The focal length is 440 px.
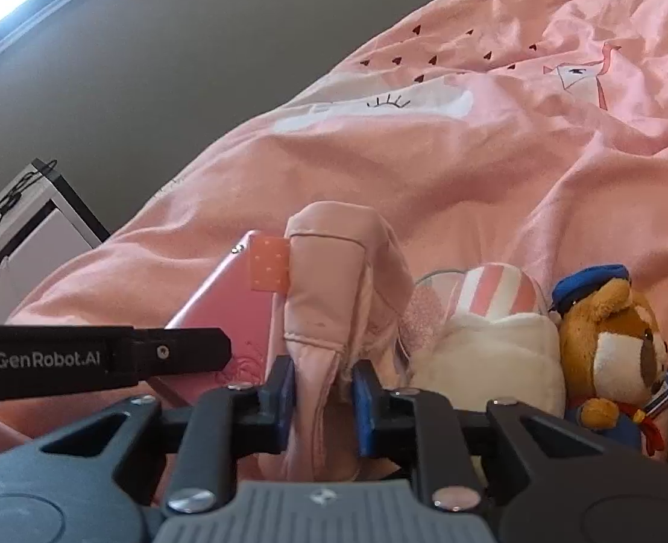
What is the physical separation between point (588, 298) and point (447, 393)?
8.7 centimetres

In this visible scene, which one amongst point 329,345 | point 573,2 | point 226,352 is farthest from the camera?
point 573,2

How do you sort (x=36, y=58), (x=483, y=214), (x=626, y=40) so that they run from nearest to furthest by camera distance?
(x=483, y=214)
(x=626, y=40)
(x=36, y=58)

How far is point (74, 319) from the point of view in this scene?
9.40 inches

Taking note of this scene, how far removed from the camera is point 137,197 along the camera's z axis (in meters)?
1.30

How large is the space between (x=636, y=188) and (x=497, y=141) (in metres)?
0.11

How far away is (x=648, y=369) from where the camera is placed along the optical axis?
169 millimetres

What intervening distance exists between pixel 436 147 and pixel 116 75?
3.816 feet

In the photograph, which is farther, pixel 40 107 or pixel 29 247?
pixel 40 107

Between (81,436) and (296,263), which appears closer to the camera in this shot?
(81,436)

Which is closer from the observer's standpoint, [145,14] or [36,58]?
[36,58]

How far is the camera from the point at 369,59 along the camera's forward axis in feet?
1.73

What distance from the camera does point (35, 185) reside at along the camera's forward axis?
0.67 meters

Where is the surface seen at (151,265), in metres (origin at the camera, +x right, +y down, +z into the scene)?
(-0.113, -0.003, 0.266)

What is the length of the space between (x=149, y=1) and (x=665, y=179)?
134.9 cm

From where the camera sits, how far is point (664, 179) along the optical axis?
25.0 cm

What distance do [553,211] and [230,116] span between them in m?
1.30

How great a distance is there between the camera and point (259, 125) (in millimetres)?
452

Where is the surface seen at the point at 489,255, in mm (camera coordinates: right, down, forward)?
(103, -11, 289)

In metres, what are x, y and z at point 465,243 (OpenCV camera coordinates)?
(0.090, -0.019, 0.299)

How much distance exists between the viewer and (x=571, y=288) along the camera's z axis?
210 mm

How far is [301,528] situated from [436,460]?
27 mm

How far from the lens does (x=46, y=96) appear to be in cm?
100.9
